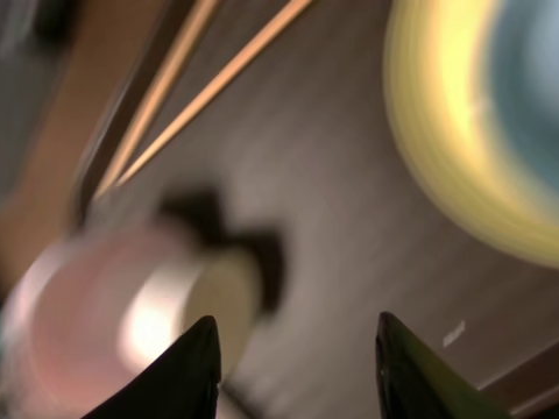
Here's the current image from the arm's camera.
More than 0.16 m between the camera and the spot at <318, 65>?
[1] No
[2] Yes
2
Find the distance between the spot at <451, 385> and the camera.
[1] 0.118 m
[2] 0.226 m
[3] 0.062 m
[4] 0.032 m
3
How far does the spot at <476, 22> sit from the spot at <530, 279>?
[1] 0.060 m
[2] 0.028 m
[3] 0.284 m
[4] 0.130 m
4
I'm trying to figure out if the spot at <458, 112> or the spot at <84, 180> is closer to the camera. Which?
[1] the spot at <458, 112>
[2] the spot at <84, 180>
1
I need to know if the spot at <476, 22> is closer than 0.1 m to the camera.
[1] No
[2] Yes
1
